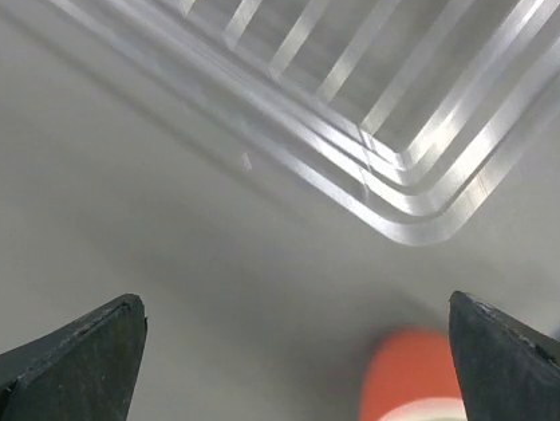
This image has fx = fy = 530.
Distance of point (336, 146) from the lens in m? From the lens, point (336, 146) is about 0.319 m away.
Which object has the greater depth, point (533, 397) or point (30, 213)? Out of point (533, 397) and point (30, 213), the one further from the camera is point (30, 213).
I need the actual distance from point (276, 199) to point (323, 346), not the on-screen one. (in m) Measured point to point, point (276, 199) and point (323, 346) are 0.107 m apart.
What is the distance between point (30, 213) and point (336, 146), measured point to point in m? The distance separating point (30, 213) and point (336, 146) is roughly 0.211 m.
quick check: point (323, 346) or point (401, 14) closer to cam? Looking at point (323, 346) and point (401, 14), what sits nearer the lens is point (401, 14).
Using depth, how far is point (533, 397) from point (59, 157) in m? The actual distance between point (533, 397) and point (59, 157) is close to 0.322 m.
